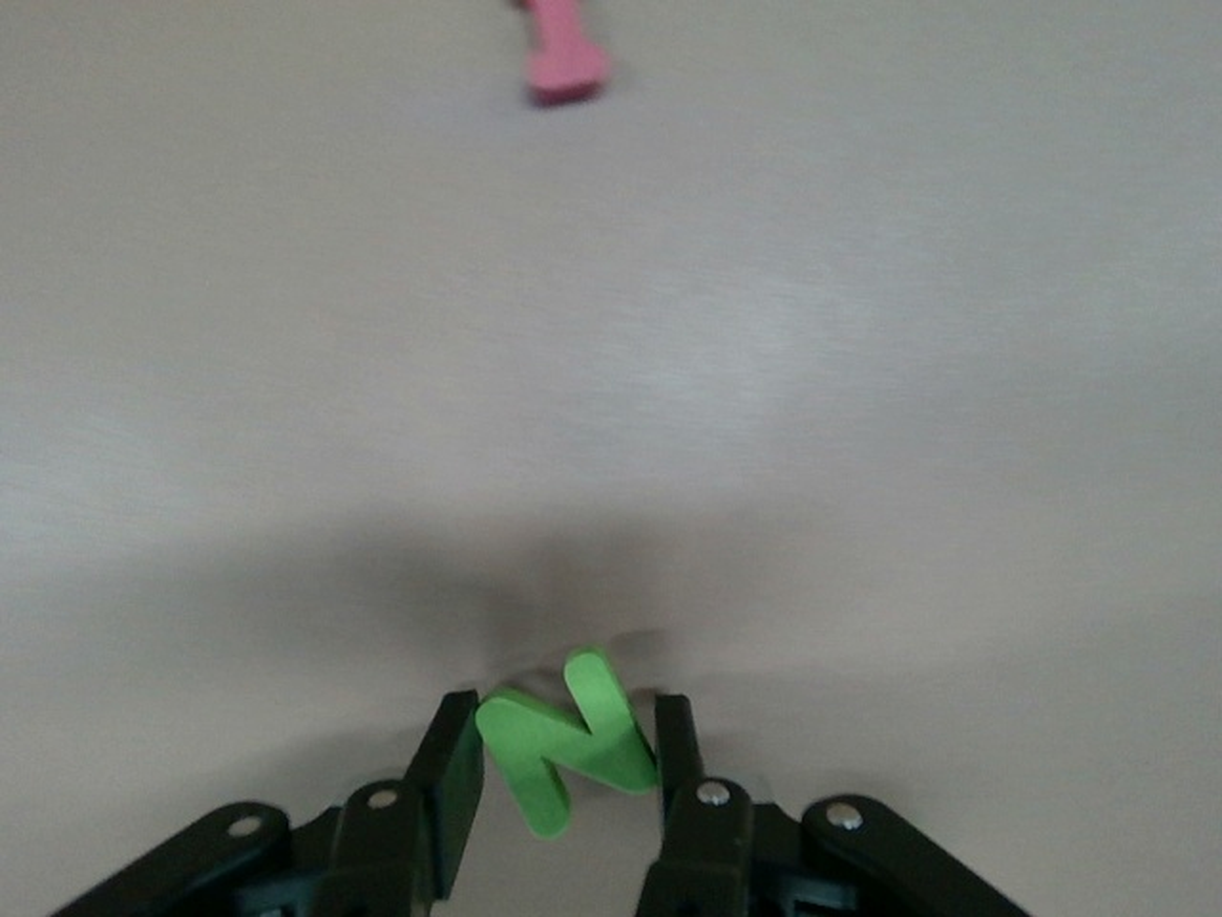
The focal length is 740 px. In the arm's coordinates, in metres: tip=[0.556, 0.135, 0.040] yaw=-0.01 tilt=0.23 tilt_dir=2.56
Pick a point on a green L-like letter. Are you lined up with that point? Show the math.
Green L-like letter: pixel (531, 736)
Spot straight below the gripper: (567, 730)
Error right in the picture ≈ -0.004 m
Error up in the picture ≈ 0.003 m
Picture right, in the arm's axes = (cos(yaw), sin(yaw)) = (cos(-0.01), sin(-0.01)) = (1.000, -0.010)
Picture up, in the arm's axes = (-sin(yaw), cos(yaw)) = (0.010, 1.000)
Move = error right · picture right + error up · picture up = -0.004 · (1.000, -0.010) + 0.003 · (0.010, 1.000) = (-0.004, 0.003) m
Goal = tip + move = (0.556, 0.135) + (-0.004, 0.003) = (0.552, 0.138) m
Length of the move = √((-0.004)² + 0.003²) = 0.005 m
Lined up (within 0.02 m)? 0.005 < 0.02, so yes
